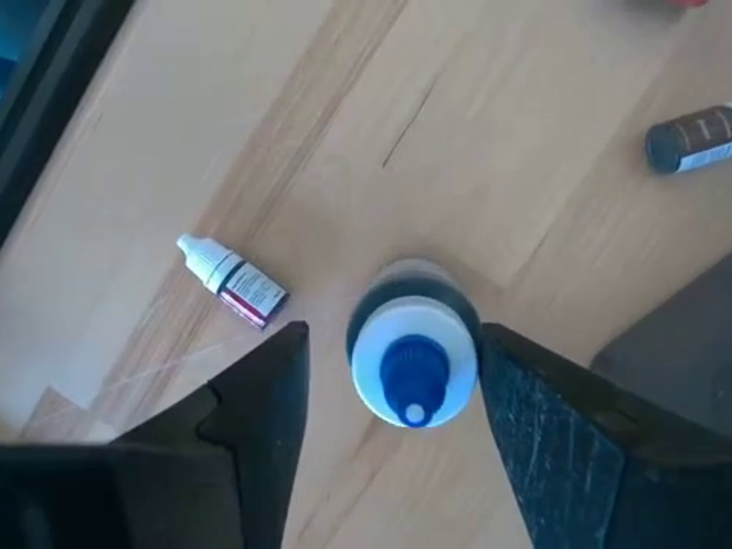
**Question:** What depth does the camera see the fallen bottle seen at column 231, row 282 at?
**Answer:** It's 18.4 centimetres away.

**Question:** Taking the upright blue-capped bottle seen at column 412, row 362 as the closer one, how much farther is point column 86, row 194?
**Answer:** Looks like 11.0 centimetres.

**Question:** How far back from the lens is point column 595, row 438?
**Answer:** That's 6.4 centimetres.

**Question:** Estimate the distance from the camera to point column 578, row 487.
**Answer:** I'd say 6.8 centimetres.

**Question:** how far away is point column 360, row 186 from the camera in this shot
**Answer:** Around 19.7 centimetres.

**Question:** Say how far point column 360, row 186 is from the upright blue-capped bottle seen at column 412, row 362.
**Answer:** That's roughly 11.7 centimetres.

